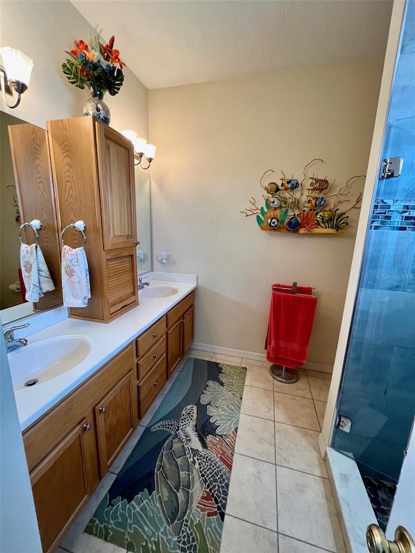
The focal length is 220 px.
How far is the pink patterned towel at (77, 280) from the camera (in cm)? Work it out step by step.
Opposite edges: (74, 248), (77, 308)
True span ≈ 35.4 cm
Apparent span = √((77 - 74)² + (308 - 248)²) = 60 px
Distance from the camera = focal length × true span / apparent span = 220 × 35.4 / 60 = 129.8 cm
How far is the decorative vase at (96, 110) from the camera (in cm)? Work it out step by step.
Opposite edges: (92, 91), (109, 125)
True span ≈ 23.0 cm
Apparent span = √((109 - 92)² + (125 - 91)²) = 38 px
Distance from the camera = focal length × true span / apparent span = 220 × 23.0 / 38 = 133.2 cm
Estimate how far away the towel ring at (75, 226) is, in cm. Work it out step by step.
Opposite edges: (82, 220), (82, 247)
True span ≈ 16.1 cm
Apparent span = 247 - 220 = 27 px
Distance from the camera = focal length × true span / apparent span = 220 × 16.1 / 27 = 131.2 cm
